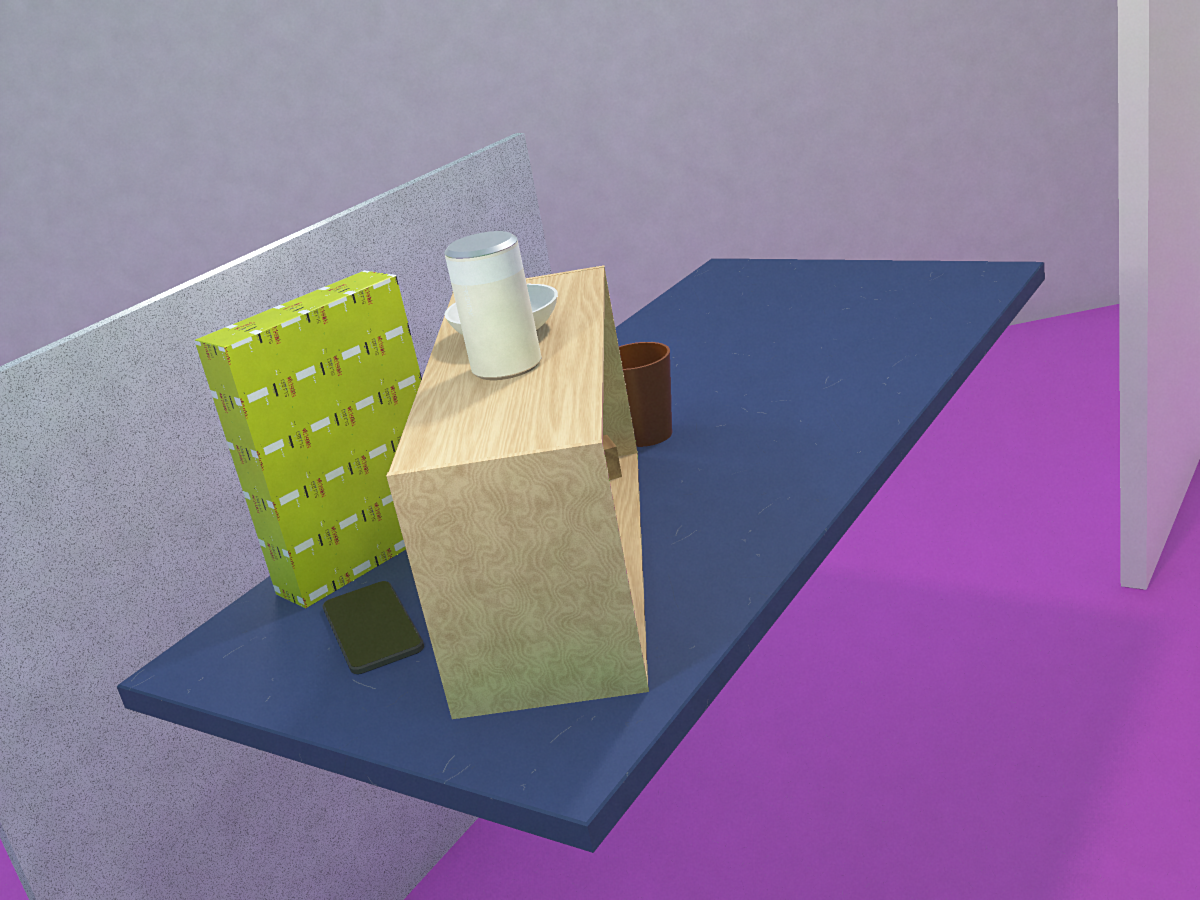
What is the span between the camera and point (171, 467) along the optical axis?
172.7 centimetres

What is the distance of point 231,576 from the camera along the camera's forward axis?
1831 mm

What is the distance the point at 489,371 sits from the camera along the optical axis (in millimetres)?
1167

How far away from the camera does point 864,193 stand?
3850 mm

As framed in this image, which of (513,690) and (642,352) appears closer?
(513,690)

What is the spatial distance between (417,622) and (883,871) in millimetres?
1149

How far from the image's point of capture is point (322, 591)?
135.2 cm

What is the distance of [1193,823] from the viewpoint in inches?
81.26

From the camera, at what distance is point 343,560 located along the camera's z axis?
4.474 ft

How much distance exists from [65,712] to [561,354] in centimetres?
86.9

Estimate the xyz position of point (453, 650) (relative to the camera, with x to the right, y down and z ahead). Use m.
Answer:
(-0.124, 0.169, 1.089)

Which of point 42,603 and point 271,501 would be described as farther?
point 42,603

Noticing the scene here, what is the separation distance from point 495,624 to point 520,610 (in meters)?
0.025

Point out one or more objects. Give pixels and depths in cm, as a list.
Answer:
- cup [648,390]: 152.0 cm
- box [318,427]: 131.1 cm

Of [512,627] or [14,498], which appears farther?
[14,498]

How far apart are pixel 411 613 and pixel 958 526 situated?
2005mm

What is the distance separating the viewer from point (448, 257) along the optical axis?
44.70 inches

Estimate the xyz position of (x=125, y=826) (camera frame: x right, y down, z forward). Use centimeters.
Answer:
(-63.0, 50.0, 171.7)
